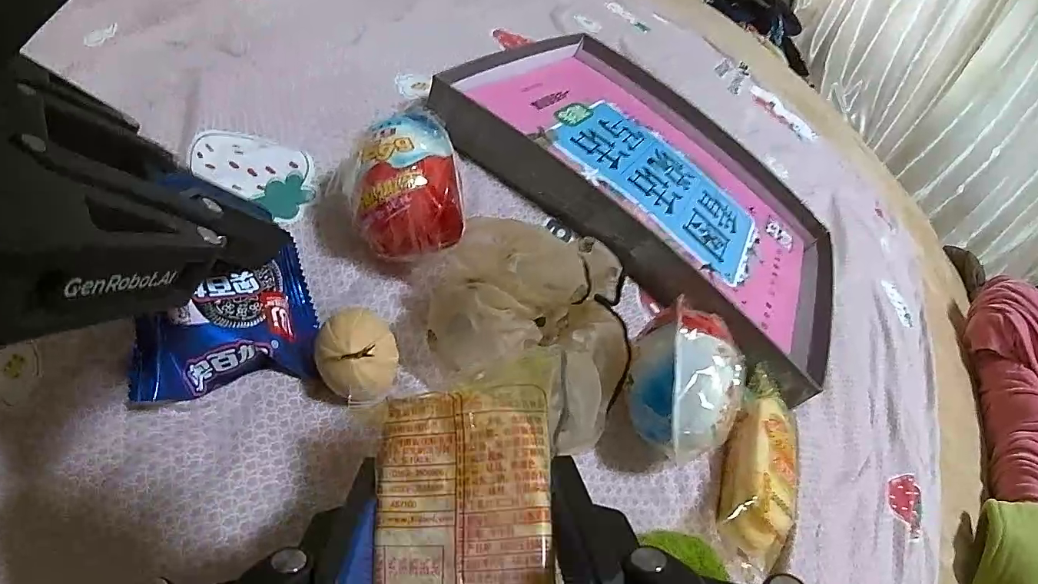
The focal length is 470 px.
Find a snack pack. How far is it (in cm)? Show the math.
Location: (399, 180)
Opposite edges: (348, 201), (456, 170)
Size in pixels = √((456 − 348)² + (201 − 170)²) = 112 px
Actual size ≈ 4.5 cm
Depth = focal length × actual size / size in pixels = 470 × 4.5 / 112 = 18.9 cm
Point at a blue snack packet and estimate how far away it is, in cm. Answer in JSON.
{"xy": [242, 323], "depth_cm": 14.8}
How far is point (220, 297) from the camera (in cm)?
14.6
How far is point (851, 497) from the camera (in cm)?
22.4
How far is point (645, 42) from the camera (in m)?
0.476
